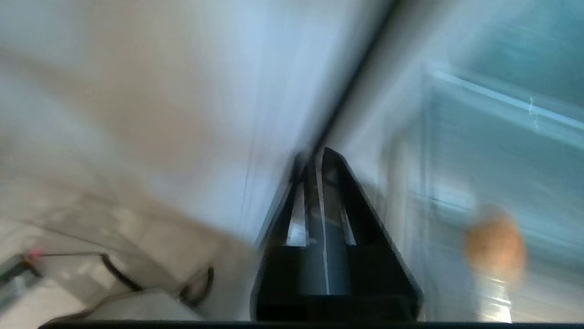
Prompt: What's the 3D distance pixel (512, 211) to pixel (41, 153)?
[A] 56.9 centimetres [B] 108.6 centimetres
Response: B

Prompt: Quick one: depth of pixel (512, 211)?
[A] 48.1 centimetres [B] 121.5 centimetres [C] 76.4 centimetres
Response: A

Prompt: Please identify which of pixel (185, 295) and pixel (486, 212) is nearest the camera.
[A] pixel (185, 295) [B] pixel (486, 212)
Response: B

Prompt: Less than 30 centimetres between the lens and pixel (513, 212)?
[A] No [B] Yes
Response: A

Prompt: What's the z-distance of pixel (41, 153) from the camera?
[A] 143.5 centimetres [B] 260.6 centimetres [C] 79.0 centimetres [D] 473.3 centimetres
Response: C

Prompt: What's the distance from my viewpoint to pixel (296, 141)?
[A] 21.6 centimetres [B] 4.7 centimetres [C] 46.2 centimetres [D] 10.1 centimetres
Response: C

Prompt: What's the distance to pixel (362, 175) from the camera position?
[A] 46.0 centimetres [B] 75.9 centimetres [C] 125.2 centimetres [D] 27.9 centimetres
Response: A

